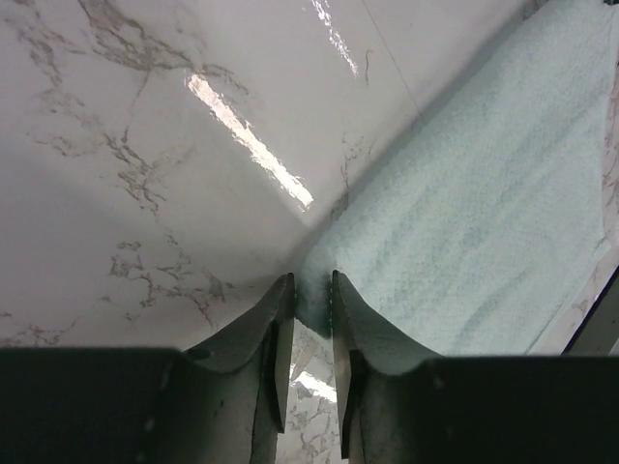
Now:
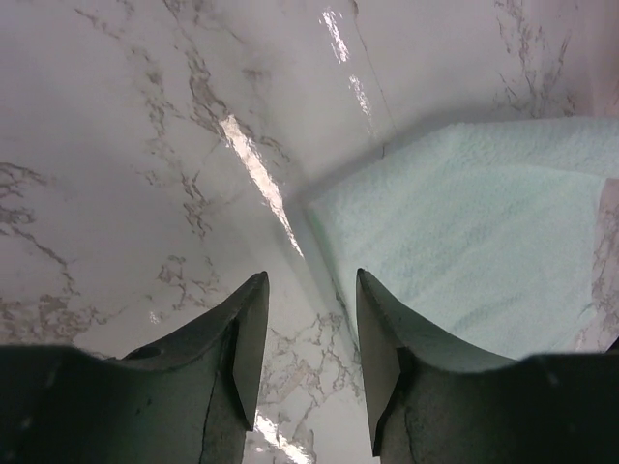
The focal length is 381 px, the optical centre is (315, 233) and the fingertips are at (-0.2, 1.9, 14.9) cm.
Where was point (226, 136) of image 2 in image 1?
[154, 71]
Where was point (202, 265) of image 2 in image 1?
[165, 246]
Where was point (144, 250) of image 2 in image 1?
[82, 243]
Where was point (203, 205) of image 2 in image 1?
[146, 171]
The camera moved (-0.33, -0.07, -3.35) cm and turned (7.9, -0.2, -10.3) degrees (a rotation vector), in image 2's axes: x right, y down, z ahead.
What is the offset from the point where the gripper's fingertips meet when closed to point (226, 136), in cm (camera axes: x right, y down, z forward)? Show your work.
Same point in image 1: (154, 71)
Lens distortion: small
With the camera's turn undone = (154, 71) rotated by (-7.9, 0.2, 10.3) degrees = (189, 106)
Shift in x = 189 - 226 = -37 px
Pixels from centre = 189 - 315 = -126 px
Depth = (focal length × move right - pixels from centre × move ahead) / shift = (381 × (-0.33) - (-126) × (-3.35)) / (-37) = (-125.73 - 422.1) / (-37) = -547.83 / (-37) = 14.8 cm
Right of the camera = (x - centre x) × depth / focal length = (226 - 315) × 14.8 / 381 = -3.5 cm
Down from the camera = (y - centre y) × depth / focal length = (136 - 233) × 14.8 / 381 = -3.8 cm
Offset = (right, down, depth) - fingertips = (-3.5, -3.8, 14.8) - (-0.2, 1.9, 14.9) = (-3.3, -5.7, -0.1) cm
Between the fingers? no
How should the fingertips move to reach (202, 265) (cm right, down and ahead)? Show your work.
Same point in image 1: (165, 246)
Lens distortion: small
With the camera's turn undone = (165, 246) rotated by (-7.9, 0.2, 10.3) degrees = (160, 271)
Shift in x = 160 - 202 = -42 px
Pixels from centre = 160 - 315 = -155 px
Depth = (focal length × move right - pixels from centre × move ahead) / shift = (381 × (-0.33) - (-155) × (-3.35)) / (-42) = (-125.73 - 519.25) / (-42) = -644.98 / (-42) = 15.4 cm
Right of the camera = (x - centre x) × depth / focal length = (202 - 315) × 15.4 / 381 = -4.6 cm
Down from the camera = (y - centre y) × depth / focal length = (265 - 233) × 15.4 / 381 = 1.3 cm
Offset = (right, down, depth) - fingertips = (-4.6, 1.3, 15.4) - (-0.2, 1.9, 14.9) = (-4.4, -0.6, 0.5) cm
Between the fingers? maybe
